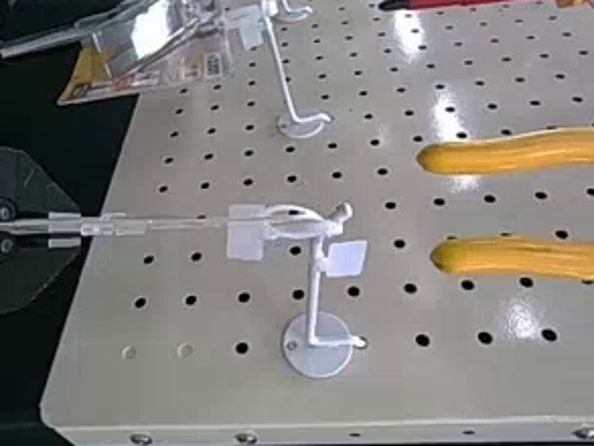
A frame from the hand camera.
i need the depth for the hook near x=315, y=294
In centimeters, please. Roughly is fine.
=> 17 centimeters
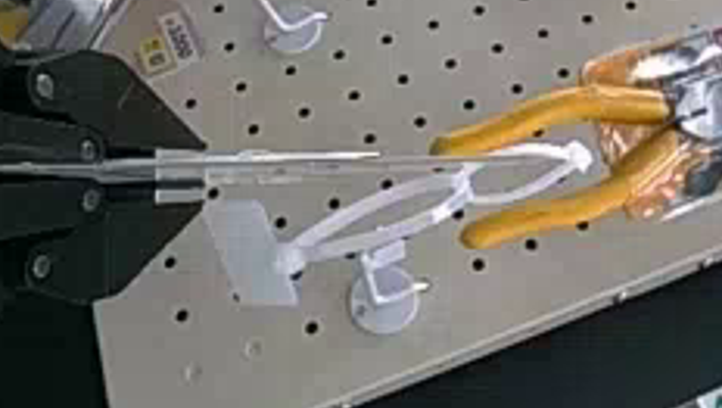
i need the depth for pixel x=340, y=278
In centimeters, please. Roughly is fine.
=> 35 centimeters
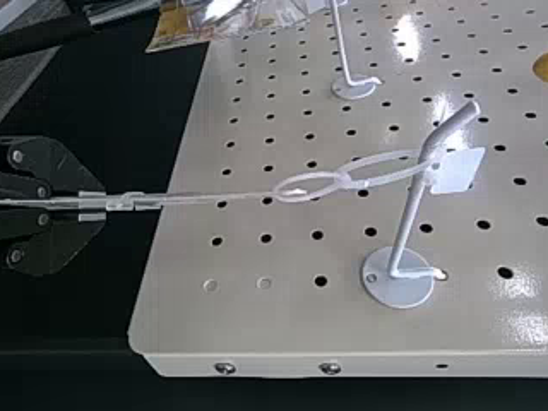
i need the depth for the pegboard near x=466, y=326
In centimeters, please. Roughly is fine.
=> 17 centimeters
